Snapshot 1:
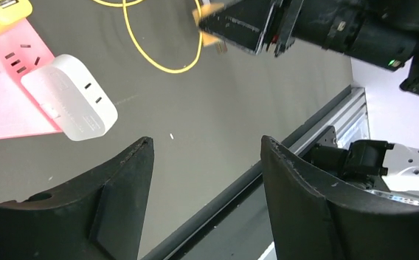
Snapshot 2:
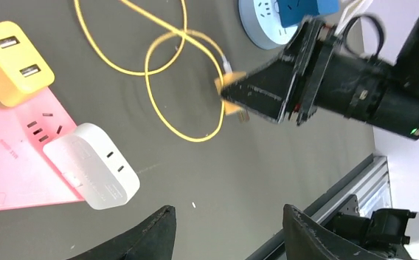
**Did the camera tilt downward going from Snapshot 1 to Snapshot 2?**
No

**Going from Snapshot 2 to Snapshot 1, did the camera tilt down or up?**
Down

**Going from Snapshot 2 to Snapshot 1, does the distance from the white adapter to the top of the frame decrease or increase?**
Decrease

